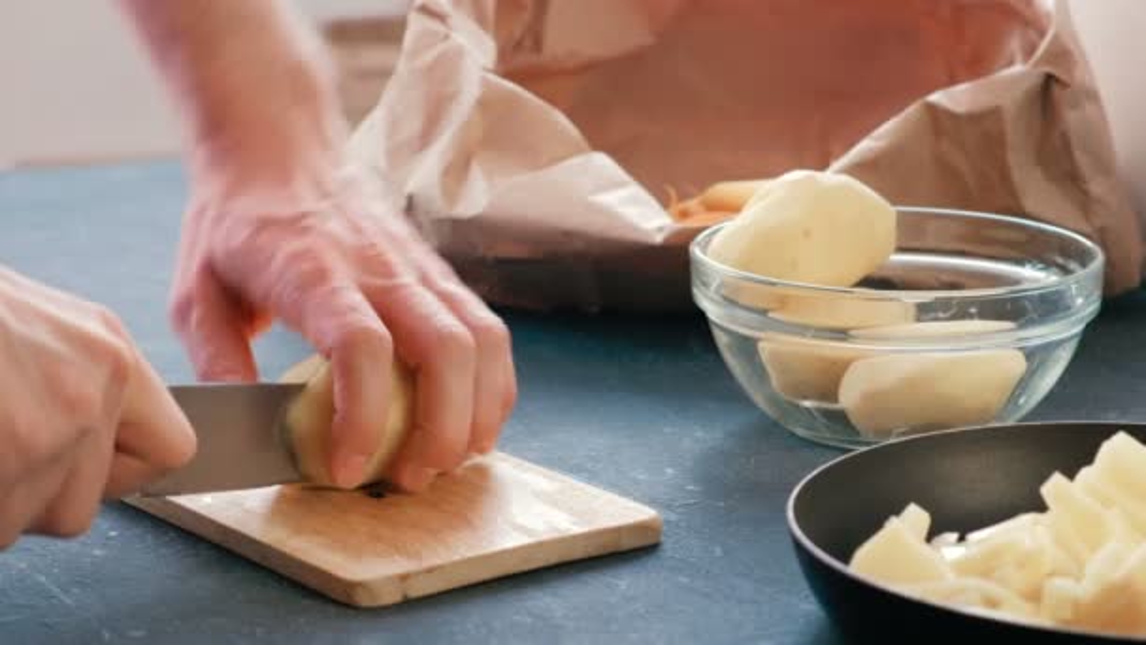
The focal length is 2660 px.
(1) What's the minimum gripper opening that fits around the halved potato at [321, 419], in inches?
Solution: 2.3 inches
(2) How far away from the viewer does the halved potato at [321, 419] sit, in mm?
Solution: 1198 millimeters
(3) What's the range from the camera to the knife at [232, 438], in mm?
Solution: 1196 millimeters
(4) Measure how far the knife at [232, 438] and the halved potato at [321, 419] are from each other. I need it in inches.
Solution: 1.6 inches
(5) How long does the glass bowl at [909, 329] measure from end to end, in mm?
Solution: 180 millimeters
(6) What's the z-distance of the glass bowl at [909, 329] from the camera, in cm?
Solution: 123.1 centimeters
